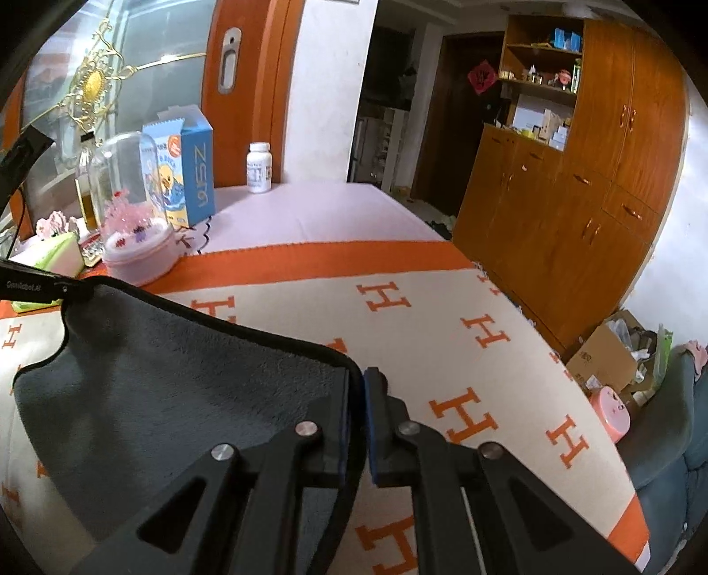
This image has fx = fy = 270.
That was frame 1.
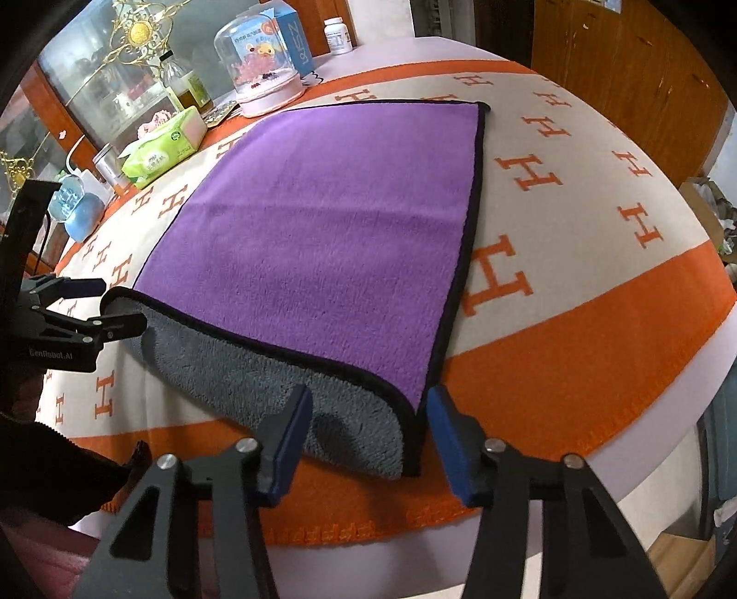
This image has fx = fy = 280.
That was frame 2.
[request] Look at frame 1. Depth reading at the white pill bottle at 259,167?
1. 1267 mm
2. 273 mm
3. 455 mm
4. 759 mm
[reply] 3
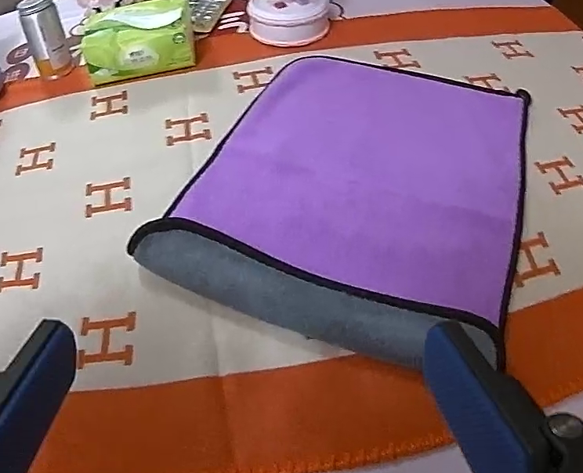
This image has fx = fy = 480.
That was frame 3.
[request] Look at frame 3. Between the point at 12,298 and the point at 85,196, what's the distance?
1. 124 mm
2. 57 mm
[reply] 1
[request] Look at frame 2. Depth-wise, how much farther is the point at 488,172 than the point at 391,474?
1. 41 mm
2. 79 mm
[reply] 2
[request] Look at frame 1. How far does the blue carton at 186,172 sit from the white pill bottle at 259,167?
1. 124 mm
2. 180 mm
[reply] 2
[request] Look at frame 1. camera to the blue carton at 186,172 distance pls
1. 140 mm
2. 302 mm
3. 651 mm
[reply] 2
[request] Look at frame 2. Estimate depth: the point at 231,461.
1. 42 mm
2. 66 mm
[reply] 2
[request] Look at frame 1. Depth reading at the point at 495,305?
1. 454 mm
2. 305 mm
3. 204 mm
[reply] 2
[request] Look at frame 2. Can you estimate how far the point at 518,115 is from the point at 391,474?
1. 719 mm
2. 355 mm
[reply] 2
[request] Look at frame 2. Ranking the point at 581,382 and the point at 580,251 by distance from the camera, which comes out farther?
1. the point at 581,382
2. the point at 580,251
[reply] 2
